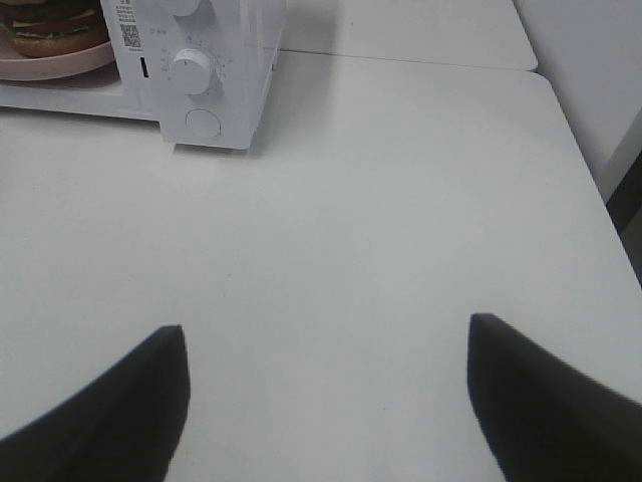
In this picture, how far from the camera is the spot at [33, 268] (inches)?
17.2 inches
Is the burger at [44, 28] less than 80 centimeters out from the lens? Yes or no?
yes
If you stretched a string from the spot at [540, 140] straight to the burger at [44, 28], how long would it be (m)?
0.543 meters
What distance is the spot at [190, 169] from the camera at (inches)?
20.9 inches
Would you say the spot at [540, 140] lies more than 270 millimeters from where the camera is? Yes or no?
yes
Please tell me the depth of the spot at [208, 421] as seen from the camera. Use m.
0.353 meters
